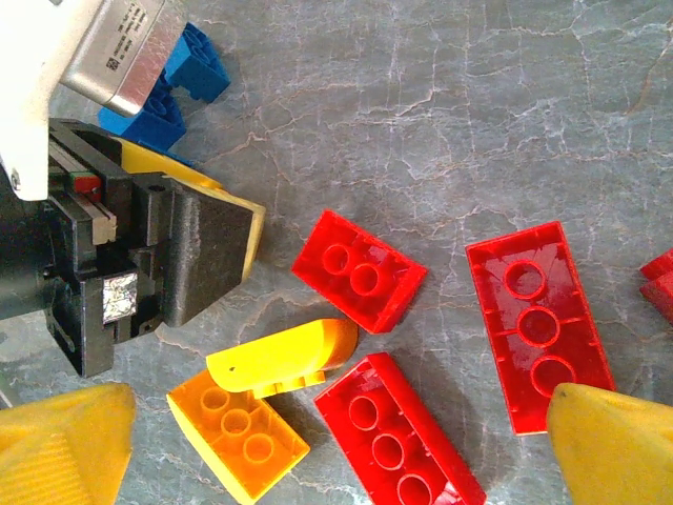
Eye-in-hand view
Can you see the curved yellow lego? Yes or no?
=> yes
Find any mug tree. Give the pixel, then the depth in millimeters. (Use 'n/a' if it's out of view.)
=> n/a
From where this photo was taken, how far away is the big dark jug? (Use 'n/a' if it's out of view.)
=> n/a
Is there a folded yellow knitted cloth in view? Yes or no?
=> no
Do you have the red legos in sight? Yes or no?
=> yes
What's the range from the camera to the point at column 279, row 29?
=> I'd say 239 mm.
